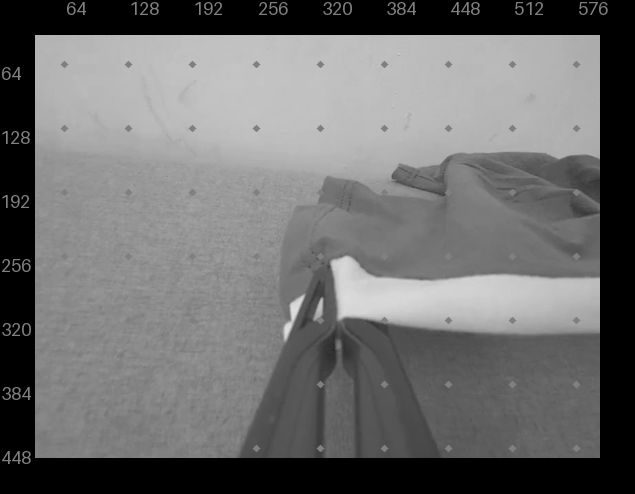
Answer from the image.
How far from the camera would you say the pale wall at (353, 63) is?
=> About 31.4 cm.
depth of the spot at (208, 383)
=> About 14.5 cm.
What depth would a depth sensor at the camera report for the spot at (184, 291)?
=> About 17.7 cm.
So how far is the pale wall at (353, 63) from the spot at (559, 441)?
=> About 32.2 cm.
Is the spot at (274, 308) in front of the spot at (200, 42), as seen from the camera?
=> Yes.
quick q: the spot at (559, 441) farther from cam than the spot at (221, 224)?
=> No.
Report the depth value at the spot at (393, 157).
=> About 39.3 cm.
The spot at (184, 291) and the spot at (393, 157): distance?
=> About 29.5 cm.
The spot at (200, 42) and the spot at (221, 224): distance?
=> About 20.4 cm.
